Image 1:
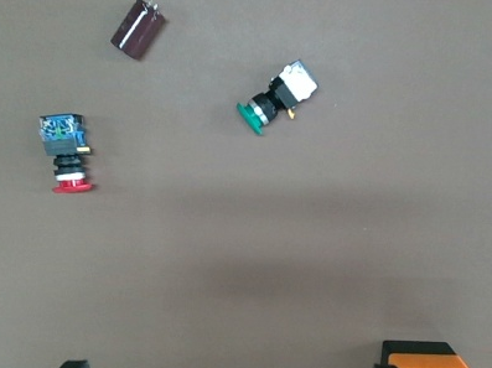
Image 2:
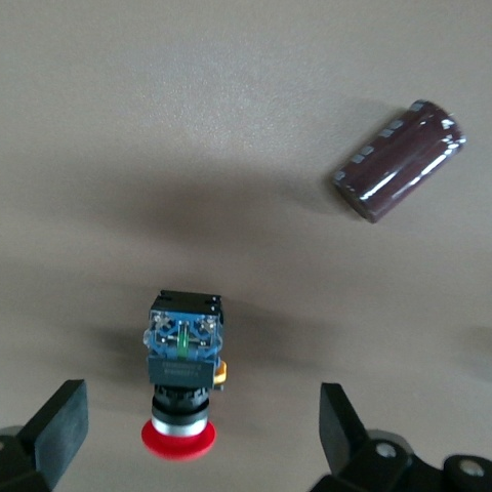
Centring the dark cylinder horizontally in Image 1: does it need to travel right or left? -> right
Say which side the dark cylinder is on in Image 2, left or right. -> right
